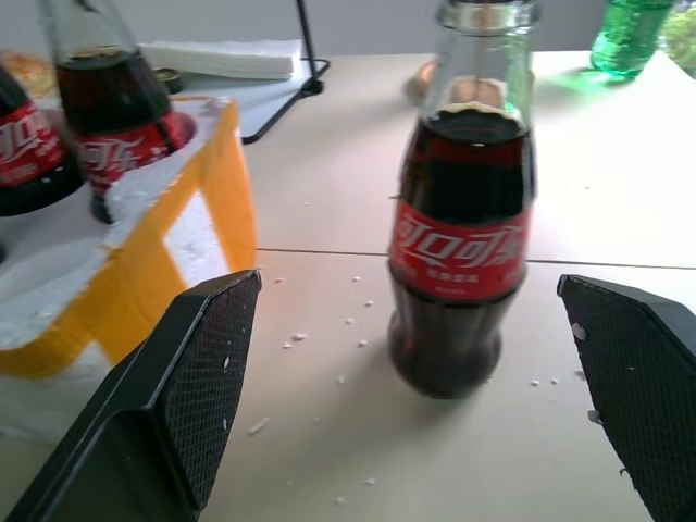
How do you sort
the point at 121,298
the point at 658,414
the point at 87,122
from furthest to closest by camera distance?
the point at 87,122
the point at 121,298
the point at 658,414

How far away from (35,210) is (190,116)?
0.322 feet

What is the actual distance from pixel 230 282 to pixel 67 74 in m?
0.15

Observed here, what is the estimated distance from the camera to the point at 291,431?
20.3 centimetres

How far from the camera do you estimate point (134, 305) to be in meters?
0.15

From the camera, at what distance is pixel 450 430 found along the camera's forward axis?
0.20 m

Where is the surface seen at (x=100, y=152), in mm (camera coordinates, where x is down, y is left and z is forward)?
(-48, 108, 189)

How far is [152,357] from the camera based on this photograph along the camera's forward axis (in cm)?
6.2

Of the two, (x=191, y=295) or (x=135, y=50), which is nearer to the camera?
(x=191, y=295)

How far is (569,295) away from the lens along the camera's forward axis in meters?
0.10

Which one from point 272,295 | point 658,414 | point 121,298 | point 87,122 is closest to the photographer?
point 658,414

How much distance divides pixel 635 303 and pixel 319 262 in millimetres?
216

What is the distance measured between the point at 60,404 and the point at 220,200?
0.11 metres

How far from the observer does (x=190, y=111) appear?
0.662 feet

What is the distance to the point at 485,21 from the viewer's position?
0.12 metres

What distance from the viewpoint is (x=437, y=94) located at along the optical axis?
0.464ft

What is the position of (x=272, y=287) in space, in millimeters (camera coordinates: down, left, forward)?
(17, 44, 268)

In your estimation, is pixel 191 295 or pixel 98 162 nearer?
pixel 191 295

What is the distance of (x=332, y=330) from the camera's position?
0.795 feet

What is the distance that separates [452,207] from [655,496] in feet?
0.31

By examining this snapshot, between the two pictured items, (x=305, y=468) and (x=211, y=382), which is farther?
(x=305, y=468)

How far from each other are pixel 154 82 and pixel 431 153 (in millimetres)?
127

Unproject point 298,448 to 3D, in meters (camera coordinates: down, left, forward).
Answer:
(0.087, 0.021, 0.197)
